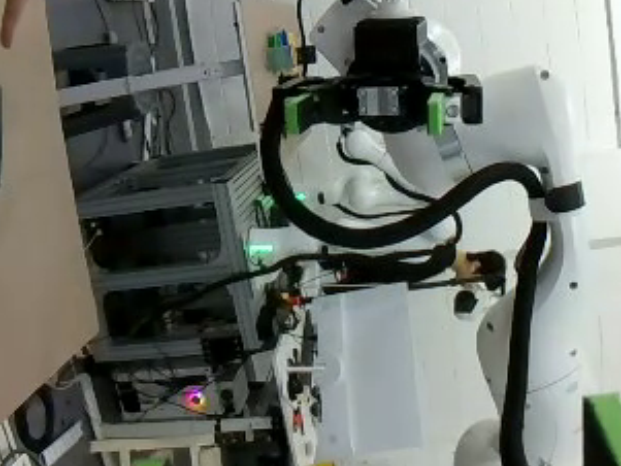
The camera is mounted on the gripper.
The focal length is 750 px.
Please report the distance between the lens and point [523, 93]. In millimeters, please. 674 mm, roughly.
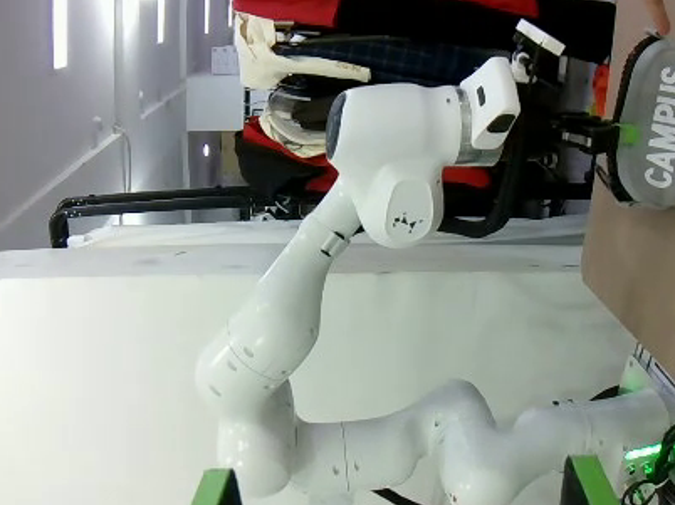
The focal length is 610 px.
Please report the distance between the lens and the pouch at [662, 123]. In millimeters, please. 638 mm, roughly.
